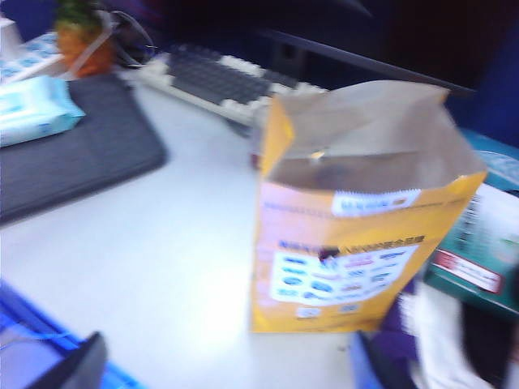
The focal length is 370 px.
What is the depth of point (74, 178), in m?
0.554
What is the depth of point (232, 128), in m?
0.687
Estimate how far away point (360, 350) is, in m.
0.093
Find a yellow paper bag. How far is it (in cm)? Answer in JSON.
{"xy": [357, 220], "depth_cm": 24.7}
